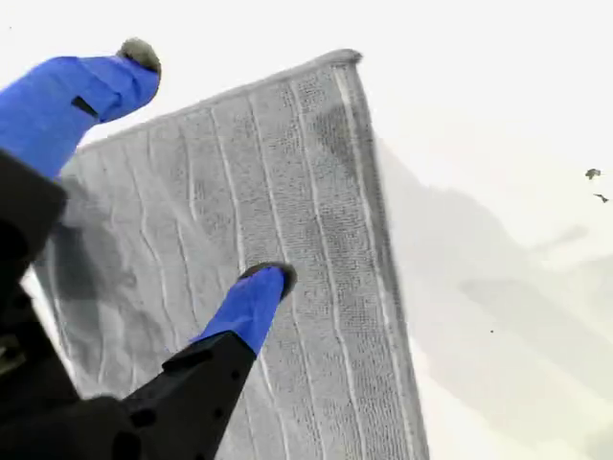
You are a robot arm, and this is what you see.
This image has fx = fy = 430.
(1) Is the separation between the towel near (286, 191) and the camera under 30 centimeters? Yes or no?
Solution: yes
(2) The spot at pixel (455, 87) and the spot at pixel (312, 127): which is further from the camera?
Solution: the spot at pixel (312, 127)
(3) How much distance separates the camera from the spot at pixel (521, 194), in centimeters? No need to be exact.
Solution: 16 centimeters
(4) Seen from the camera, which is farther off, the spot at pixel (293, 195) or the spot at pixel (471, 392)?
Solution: the spot at pixel (293, 195)
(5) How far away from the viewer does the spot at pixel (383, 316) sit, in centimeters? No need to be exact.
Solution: 19 centimeters
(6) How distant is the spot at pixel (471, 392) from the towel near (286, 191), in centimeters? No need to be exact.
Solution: 12 centimeters
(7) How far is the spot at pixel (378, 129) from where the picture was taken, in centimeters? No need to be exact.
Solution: 18 centimeters
